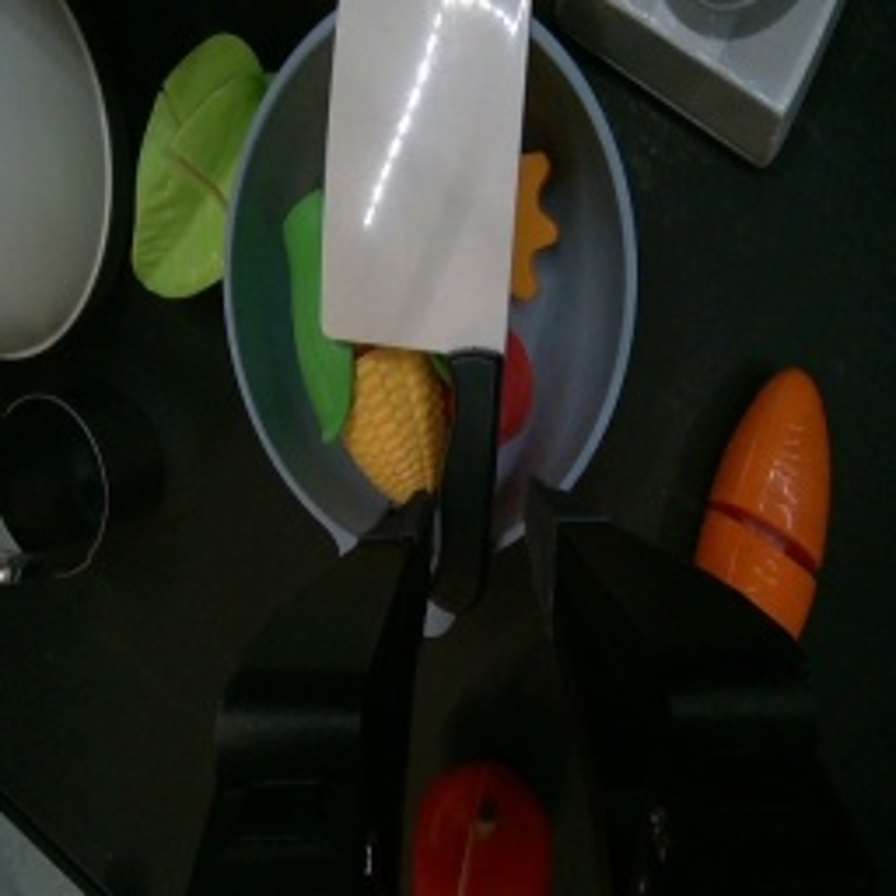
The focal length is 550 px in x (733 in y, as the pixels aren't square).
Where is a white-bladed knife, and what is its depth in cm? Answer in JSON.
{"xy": [428, 159], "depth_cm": 13.5}
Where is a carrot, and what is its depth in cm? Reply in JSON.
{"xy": [771, 495], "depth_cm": 15.8}
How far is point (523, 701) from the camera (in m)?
0.215
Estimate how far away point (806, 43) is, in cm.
14.1
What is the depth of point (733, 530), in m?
0.164
